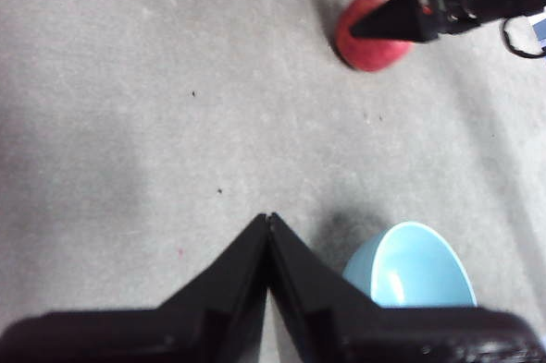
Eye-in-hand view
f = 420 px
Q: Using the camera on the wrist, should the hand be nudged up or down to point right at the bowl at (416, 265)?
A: For pointing at the bowl, the required shift in the wrist image is down.
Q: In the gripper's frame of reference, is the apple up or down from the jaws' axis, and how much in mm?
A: Relative to where the jaws point in the wrist view, the apple is 5 millimeters up.
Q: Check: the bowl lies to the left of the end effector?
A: no
